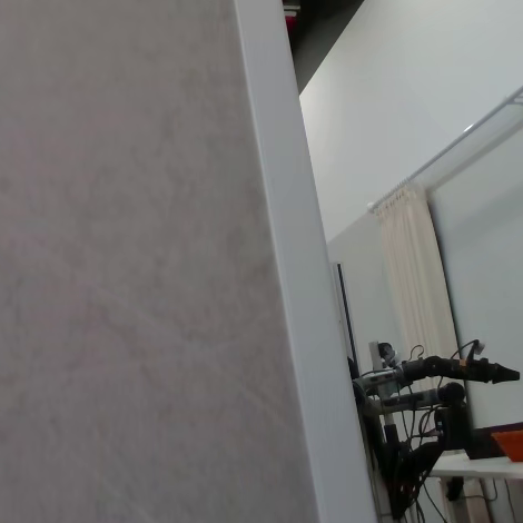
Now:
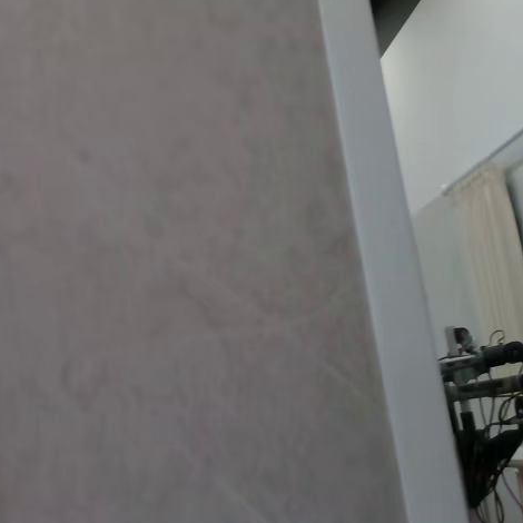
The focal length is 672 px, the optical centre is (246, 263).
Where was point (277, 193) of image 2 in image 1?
[199, 222]
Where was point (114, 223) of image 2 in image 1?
[33, 251]
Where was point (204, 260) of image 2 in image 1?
[125, 289]
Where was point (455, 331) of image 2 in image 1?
[379, 346]
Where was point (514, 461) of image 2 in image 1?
[435, 471]
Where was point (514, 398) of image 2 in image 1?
[433, 411]
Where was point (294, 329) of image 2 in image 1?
[214, 356]
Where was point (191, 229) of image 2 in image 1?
[113, 258]
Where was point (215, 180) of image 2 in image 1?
[137, 209]
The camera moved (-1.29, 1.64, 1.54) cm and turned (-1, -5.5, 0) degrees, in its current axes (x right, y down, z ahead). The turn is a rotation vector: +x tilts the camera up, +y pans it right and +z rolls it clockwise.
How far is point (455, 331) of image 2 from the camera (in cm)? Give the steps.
Match in image 1: (379, 346)
Lens distortion: small
Corrected for the turn = (379, 346) rotated by (1, 5.5, 0) degrees = (447, 336)
Parallax in x = 447 - 455 = -8 px, too small to triangulate
Estimated depth ≈ 191.7 cm
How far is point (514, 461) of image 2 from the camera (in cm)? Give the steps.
Match in image 1: (435, 471)
Lens distortion: small
Corrected for the turn = (435, 471) rotated by (1, 5.5, 0) degrees = (506, 465)
Parallax in x = 506 - 514 = -8 px, too small to triangulate
Estimated depth ≈ 222.0 cm
